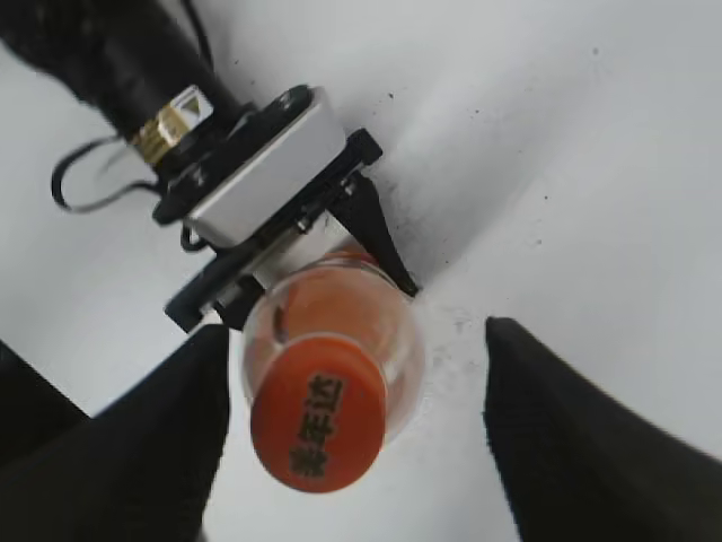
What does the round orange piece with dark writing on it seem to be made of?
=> It seems to be made of plastic.
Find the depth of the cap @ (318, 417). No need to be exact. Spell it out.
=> Eleven centimetres
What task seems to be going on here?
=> Handling a bottle with robot grippers
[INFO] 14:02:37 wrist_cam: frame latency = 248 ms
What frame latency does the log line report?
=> The log line reports a frame latency of 248 ms.
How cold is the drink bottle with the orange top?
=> I can't tell its temperature from the photo.
